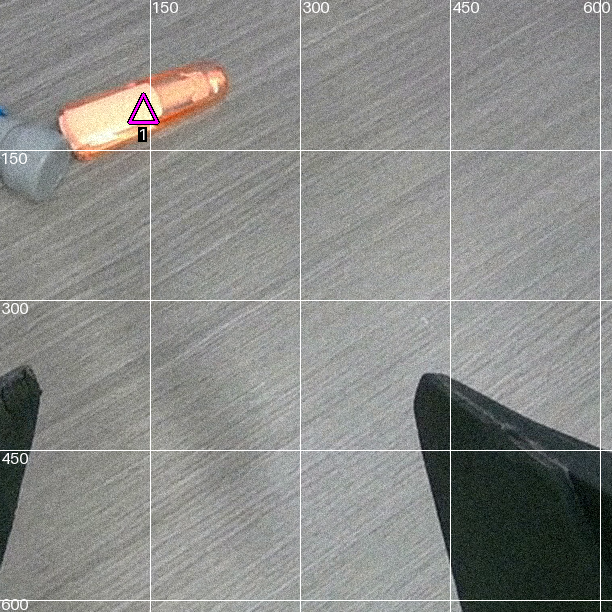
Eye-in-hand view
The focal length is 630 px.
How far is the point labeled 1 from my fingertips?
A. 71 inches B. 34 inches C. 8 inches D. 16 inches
C.
